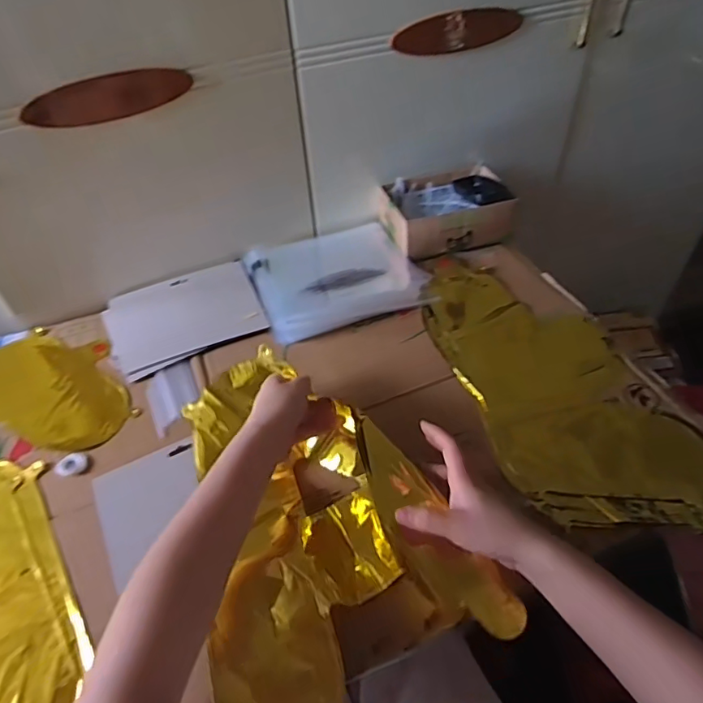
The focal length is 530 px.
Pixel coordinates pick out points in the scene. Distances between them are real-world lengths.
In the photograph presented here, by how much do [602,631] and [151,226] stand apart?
0.739m

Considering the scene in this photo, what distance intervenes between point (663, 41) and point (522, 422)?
1077 millimetres

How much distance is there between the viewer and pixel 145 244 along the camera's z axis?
31.37 inches

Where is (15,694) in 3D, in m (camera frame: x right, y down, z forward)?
(-0.290, 0.296, 0.455)

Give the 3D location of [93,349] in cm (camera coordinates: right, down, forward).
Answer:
(-36.1, -0.3, 73.9)

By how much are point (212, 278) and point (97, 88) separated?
0.958ft

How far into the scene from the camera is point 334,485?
57.1 cm

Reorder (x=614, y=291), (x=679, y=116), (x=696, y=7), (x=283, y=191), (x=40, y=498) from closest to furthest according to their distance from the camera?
(x=40, y=498) < (x=283, y=191) < (x=696, y=7) < (x=679, y=116) < (x=614, y=291)

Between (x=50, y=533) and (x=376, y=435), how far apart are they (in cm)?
35.5

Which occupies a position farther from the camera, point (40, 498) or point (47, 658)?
point (40, 498)

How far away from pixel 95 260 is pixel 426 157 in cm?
57.9

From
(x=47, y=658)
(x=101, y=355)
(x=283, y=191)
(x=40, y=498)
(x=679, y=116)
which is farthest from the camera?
(x=679, y=116)

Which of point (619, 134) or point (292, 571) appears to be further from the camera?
point (619, 134)

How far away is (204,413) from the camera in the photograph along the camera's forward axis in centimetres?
59.0

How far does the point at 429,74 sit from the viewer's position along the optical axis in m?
0.863

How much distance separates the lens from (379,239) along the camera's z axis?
905 mm

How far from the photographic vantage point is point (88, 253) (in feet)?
2.506

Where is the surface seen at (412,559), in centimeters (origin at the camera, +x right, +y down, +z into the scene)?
(5.6, 19.1, 48.4)

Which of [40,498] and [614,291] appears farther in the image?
[614,291]

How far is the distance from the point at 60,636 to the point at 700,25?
1.528m

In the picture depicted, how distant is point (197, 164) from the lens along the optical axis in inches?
29.60

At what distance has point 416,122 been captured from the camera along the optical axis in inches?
36.00

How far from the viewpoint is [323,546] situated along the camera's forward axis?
50.9 centimetres
